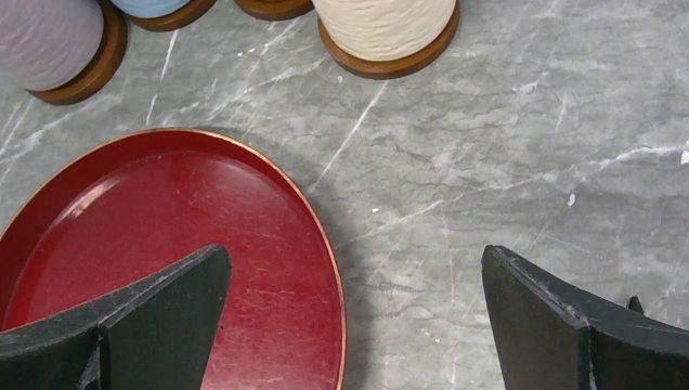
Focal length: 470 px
[INFO] viewer distance to the surface at (596, 200): 28.9 cm
[INFO] shallower of the surface at (445, 296) and the surface at (211, 280): The surface at (211, 280)
[INFO] distance camera to the surface at (31, 169): 42.7 cm
